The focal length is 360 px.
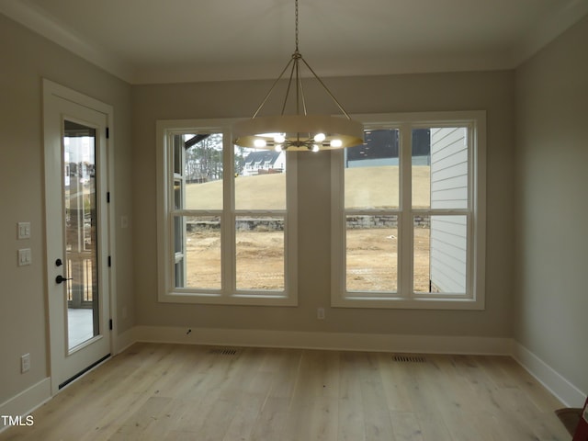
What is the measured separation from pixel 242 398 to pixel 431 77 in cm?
336

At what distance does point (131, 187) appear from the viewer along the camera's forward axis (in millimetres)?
3834

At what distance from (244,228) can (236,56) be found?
1709 millimetres

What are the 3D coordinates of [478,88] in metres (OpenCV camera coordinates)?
(1.79, -1.28, 3.46)

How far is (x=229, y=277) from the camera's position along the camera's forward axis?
3.81 meters

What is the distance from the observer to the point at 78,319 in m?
3.15

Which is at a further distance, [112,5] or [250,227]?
[250,227]

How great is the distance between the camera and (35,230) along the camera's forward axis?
262cm

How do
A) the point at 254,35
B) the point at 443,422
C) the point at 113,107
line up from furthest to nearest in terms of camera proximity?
1. the point at 113,107
2. the point at 254,35
3. the point at 443,422

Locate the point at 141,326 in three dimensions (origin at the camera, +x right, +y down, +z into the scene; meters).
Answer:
(-1.66, 1.16, 3.90)

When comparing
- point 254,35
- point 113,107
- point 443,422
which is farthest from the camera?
point 113,107

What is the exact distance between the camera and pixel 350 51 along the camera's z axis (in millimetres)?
3330

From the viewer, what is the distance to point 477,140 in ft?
11.3

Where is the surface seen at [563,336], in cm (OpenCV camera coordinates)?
(205, 88, 271)

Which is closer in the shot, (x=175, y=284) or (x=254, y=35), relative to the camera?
(x=254, y=35)

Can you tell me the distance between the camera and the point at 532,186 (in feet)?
10.2

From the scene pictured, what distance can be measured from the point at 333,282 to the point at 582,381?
2.05 m

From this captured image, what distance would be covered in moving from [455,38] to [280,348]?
10.9 feet

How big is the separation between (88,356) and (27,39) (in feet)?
8.57

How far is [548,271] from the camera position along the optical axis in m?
2.90

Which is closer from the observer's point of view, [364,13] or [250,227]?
[364,13]

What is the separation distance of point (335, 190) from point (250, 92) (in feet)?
4.42

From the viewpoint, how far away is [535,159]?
3078 millimetres
